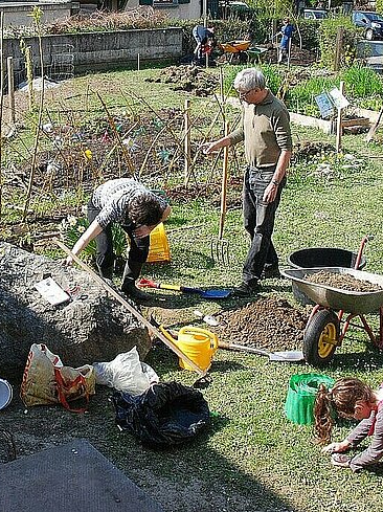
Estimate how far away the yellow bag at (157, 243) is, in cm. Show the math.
Endpoints: (160, 223), (160, 263)
Real size ≈ 35.7 cm
Size in the image = 263 − 223 = 40 px
Focal length ≈ 890 px
Distance from the camera = focal length × real size ÷ size in the image = 890 × 35.7 ÷ 40 = 794.3 cm
